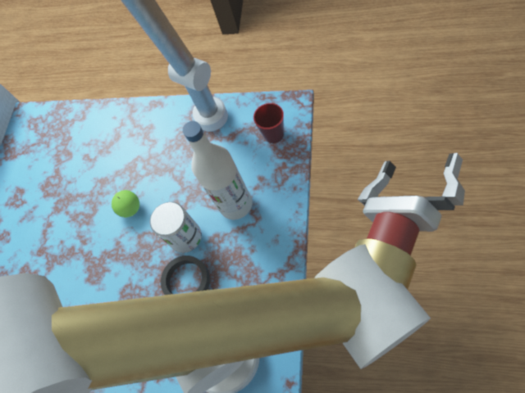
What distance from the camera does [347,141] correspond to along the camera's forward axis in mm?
1864

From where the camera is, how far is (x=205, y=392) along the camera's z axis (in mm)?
844

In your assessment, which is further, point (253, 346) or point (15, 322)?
point (253, 346)

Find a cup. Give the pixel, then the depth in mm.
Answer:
(269, 119), 1036 mm

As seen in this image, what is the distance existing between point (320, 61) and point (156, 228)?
1.431 metres

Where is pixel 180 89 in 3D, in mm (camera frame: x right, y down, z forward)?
(-382, -501, 2134)

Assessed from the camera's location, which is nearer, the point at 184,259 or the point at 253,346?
the point at 253,346

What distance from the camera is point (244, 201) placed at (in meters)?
0.932

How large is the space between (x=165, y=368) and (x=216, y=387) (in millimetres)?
416

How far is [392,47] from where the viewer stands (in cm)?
201.6

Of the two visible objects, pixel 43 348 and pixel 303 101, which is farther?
pixel 303 101

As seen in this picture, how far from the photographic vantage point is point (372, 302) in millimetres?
509

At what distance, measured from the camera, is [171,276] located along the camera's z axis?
0.949 meters

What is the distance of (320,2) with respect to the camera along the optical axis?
2204 mm

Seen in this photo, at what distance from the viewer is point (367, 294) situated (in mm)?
514

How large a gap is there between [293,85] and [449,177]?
1541 mm

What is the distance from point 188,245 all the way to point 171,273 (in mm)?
70

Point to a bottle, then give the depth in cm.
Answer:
(217,173), 80.4 cm

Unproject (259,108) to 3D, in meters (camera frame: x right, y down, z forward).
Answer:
(-0.006, -0.192, 0.995)
